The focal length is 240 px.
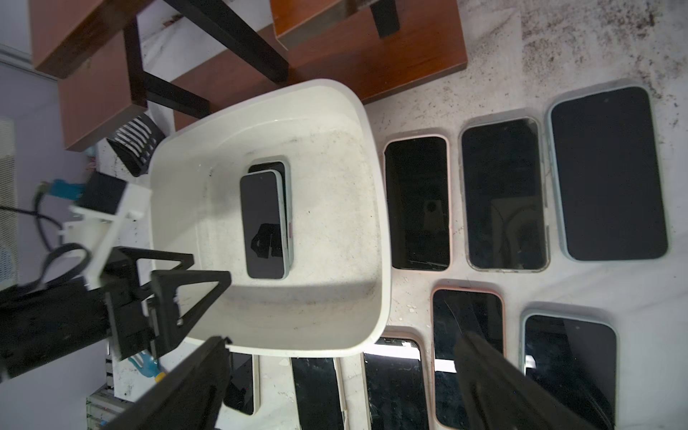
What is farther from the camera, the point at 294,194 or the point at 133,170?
the point at 133,170

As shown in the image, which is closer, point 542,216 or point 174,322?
point 174,322

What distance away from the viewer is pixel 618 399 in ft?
0.75

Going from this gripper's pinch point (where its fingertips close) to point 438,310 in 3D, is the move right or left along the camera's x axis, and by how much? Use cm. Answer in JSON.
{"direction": "right", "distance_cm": 11.5}

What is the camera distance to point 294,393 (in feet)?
1.21

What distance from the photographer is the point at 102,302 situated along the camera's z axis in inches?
8.32

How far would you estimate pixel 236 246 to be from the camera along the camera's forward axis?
0.41 meters

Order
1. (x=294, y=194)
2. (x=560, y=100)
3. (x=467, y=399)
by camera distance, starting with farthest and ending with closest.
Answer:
(x=294, y=194)
(x=560, y=100)
(x=467, y=399)

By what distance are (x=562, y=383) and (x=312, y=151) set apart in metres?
0.38

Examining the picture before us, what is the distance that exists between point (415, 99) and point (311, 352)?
30.2 cm

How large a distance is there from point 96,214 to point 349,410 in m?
0.36

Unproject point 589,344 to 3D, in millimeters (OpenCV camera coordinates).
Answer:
(245, 121, 236)

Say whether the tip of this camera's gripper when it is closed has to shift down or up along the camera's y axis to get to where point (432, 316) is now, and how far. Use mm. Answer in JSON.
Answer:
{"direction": "down", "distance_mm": 64}

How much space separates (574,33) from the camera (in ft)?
0.79

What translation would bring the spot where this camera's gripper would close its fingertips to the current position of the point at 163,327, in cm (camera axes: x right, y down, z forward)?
(-15.6, 4.4, 11.6)

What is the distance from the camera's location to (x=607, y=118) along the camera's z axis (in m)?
0.23

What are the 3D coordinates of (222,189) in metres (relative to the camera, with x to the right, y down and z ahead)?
(-0.206, -0.036, 0.423)

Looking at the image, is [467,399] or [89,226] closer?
[467,399]

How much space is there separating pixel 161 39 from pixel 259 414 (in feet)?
2.23

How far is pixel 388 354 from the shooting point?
303 mm

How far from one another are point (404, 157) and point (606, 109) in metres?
0.19

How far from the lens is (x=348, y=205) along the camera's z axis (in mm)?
331

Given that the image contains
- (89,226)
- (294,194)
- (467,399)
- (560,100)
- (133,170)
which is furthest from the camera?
(133,170)

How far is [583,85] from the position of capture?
23.8cm

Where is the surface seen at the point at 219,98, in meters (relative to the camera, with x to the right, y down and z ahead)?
(-0.202, -0.177, 0.404)

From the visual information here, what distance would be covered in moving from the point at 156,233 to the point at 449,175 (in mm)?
430

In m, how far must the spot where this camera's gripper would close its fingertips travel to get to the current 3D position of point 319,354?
0.19
